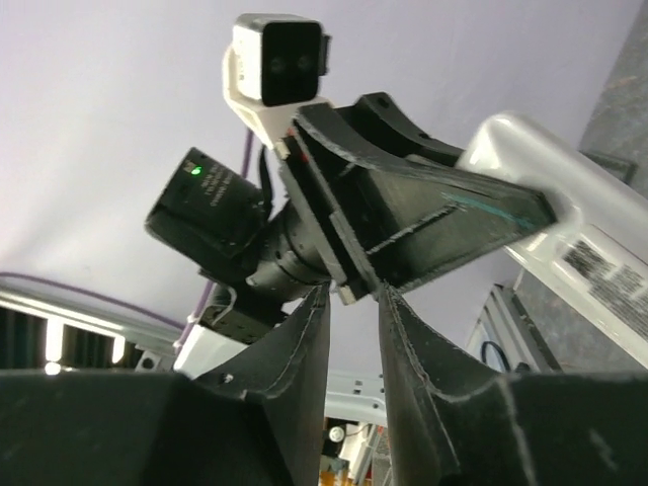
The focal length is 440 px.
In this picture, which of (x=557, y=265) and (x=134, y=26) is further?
(x=134, y=26)

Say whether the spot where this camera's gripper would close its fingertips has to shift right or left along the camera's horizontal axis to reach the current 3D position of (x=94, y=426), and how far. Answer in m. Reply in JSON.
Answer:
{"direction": "left", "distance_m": 0.029}

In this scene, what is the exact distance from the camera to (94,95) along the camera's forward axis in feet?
2.428

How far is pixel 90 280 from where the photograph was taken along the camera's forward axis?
2.843 ft

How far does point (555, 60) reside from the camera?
610 millimetres

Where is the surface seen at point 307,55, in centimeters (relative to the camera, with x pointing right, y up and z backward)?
(-0.8, 9.9, -23.1)

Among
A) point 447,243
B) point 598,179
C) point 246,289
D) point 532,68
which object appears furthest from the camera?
point 532,68

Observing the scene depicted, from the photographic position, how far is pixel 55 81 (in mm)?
743

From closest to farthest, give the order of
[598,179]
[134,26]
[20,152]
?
[598,179], [134,26], [20,152]

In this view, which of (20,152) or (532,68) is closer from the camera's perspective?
(532,68)

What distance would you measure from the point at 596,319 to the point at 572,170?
0.193 ft

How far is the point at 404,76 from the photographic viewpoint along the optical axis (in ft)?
2.147

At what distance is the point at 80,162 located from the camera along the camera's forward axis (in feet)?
2.575

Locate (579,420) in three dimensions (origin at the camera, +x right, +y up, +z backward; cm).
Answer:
(2.1, -1.5, -3.4)

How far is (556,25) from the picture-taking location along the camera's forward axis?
1.955 ft

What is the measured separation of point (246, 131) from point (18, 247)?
0.512m

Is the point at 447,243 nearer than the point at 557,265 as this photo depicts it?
No

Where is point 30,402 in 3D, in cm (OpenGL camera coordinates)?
(-2.2, -1.2, -3.5)

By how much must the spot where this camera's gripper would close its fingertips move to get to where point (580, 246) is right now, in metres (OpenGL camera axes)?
(0.085, 0.016, -0.006)

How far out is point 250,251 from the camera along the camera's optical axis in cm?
28.8

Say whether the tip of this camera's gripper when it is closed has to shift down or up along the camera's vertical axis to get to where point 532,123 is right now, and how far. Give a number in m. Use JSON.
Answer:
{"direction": "up", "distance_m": 0.065}

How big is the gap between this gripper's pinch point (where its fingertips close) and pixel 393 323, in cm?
3.3

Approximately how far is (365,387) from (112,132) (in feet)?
1.943

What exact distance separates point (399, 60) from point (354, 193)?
0.518 metres

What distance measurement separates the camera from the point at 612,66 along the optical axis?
1.915 feet

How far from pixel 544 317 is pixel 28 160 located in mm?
872

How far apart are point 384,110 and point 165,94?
1.942 feet
